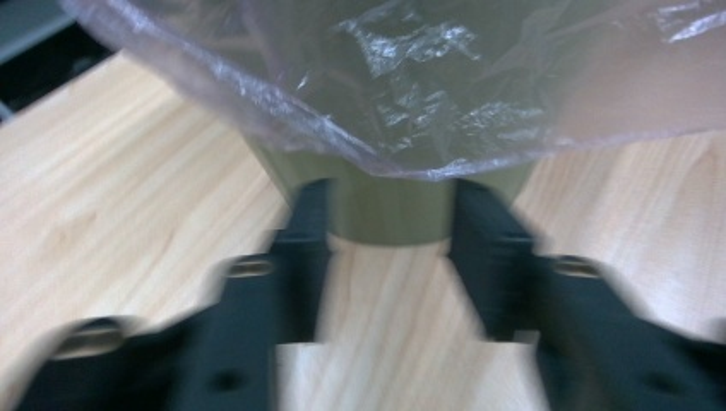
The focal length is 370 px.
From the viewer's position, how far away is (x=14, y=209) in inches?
9.92

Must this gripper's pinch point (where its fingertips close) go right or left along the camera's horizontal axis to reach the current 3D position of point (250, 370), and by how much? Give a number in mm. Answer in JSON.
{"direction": "left", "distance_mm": 25}

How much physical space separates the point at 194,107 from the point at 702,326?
1.092ft

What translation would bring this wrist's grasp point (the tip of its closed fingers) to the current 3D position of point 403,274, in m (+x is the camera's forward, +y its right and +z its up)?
(0.068, 0.010, -0.031)

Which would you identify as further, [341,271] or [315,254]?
[341,271]

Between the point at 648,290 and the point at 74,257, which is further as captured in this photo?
the point at 74,257

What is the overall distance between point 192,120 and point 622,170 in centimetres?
28.8

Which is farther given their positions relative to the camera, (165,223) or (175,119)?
(175,119)

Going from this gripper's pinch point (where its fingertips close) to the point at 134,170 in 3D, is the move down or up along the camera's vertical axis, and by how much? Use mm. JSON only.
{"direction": "up", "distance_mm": 27}

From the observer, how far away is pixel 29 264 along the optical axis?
0.720 ft

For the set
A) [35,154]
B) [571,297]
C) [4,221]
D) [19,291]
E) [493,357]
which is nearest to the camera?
[571,297]

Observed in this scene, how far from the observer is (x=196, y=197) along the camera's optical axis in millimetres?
232

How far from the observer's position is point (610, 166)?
0.672ft

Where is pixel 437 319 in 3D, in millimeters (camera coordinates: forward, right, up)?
(165, 33, -50)

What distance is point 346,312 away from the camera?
0.567 feet

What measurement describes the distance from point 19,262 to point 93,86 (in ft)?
0.63

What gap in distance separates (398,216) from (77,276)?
0.18m

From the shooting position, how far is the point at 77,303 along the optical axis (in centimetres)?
19.7

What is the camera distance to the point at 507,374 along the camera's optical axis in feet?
0.48

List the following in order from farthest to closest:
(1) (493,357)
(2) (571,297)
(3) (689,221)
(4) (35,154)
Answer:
(4) (35,154)
(3) (689,221)
(1) (493,357)
(2) (571,297)

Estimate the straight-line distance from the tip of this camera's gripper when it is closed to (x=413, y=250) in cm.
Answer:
7.9

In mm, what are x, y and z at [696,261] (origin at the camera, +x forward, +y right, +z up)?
(165, 149, -25)

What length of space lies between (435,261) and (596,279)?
114mm

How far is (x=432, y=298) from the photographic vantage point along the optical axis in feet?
0.56

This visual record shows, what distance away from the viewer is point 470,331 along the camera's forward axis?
16.0 centimetres

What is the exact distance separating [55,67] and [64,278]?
1990 mm

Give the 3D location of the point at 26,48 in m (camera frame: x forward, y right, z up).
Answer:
(1.548, -1.409, 0.658)
